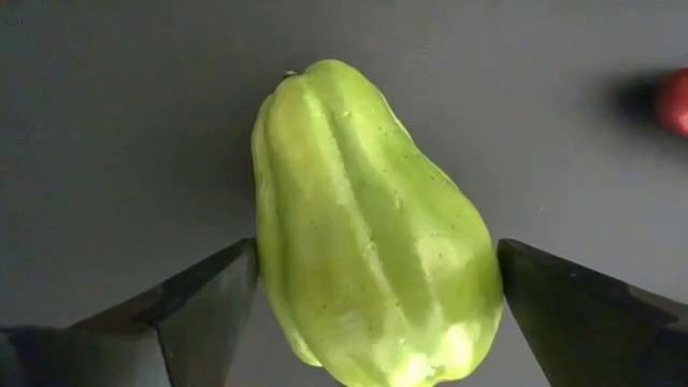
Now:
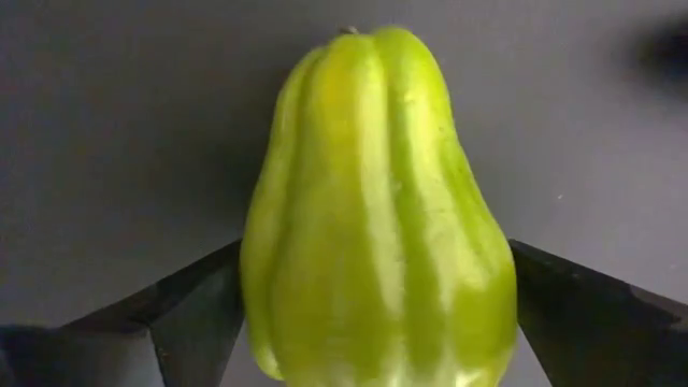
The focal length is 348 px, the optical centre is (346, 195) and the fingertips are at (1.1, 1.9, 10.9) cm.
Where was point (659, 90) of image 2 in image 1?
[627, 127]
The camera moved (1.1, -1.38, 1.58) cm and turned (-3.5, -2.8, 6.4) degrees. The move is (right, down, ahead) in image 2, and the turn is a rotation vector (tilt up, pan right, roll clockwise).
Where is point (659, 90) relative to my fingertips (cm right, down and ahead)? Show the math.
Match in image 1: (627, 127)
Lens distortion: small
Corrected for the turn = (627, 127) rotated by (3.5, 2.8, -6.4) degrees = (650, 67)
Disparity in y = 67 - 90 = -23 px
Pixels from centre = 67 - 195 = -128 px
Depth = (focal length * move down - pixels from centre * move ahead) / disparity = (348 * (-1.38) - (-128) * 1.58) / (-23) = (-480.24 - (-202.24)) / (-23) = -278 / (-23) = 12.1 cm
Right of the camera = (x - centre x) * depth / focal length = (659 - 346) * 12.1 / 348 = 10.9 cm
Down from the camera = (y - centre y) * depth / focal length = (90 - 195) * 12.1 / 348 = -3.7 cm
From the fingertips = (right, down, depth) - fingertips = (10.9, -3.7, 12.1) - (1.1, 1.9, 10.9) = (9.8, -5.6, 1.2) cm
Between the fingers? no
